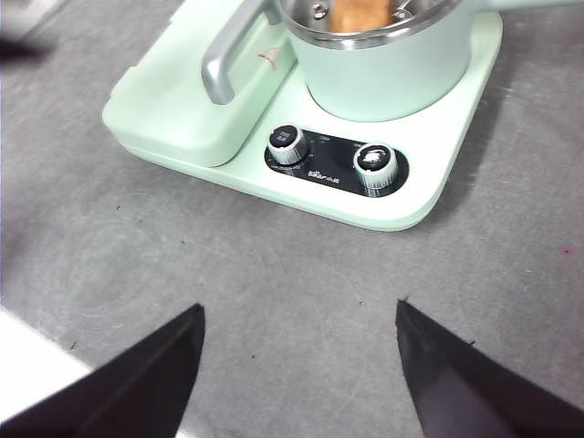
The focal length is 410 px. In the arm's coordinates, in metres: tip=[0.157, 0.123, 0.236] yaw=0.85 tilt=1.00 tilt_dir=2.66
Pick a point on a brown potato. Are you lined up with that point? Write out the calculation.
Brown potato: at (353, 15)
Spot straight below the gripper: (401, 421)
Gap right in the image ≈ 0.015 m (measured parallel to the ground, though from here the point appears left of the landing spot)
Gap up in the image ≈ 0.270 m
Image right, in the arm's axes = (cos(yaw), sin(yaw)) = (cos(0.85), sin(0.85)) = (0.660, 0.751)
Image up, in the arm's axes = (-sin(yaw), cos(yaw)) = (-0.751, 0.660)
Move = gap right · image right + gap up · image up = 0.015 · (0.660, 0.751) + 0.270 · (-0.751, 0.660) = (-0.193, 0.189) m
Target = tip + move = (0.157, 0.123) + (-0.193, 0.189) = (-0.036, 0.312) m
Distance to move = √((-0.193)² + 0.189²) = 0.270 m
Lined up (within 0.02 m)? 0.270 ≥ 0.02, so no
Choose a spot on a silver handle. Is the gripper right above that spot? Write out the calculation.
Silver handle: at (220, 52)
Spot straight below the gripper: (401, 421)
Gap right in the image ≈ -0.103 m
Gap up in the image ≈ 0.279 m
Image right, in the arm's axes = (cos(yaw), sin(yaw)) = (cos(0.85), sin(0.85)) = (0.660, 0.751)
Image up, in the arm's axes = (-sin(yaw), cos(yaw)) = (-0.751, 0.660)
Move = gap right · image right + gap up · image up = -0.103 · (0.660, 0.751) + 0.279 · (-0.751, 0.660) = (-0.278, 0.107) m
Target = tip + move = (0.157, 0.123) + (-0.278, 0.107) = (-0.121, 0.230) m
Distance to move = √((-0.278)² + 0.107²) = 0.298 m
Lined up (within 0.02 m)? 0.298 ≥ 0.02, so no
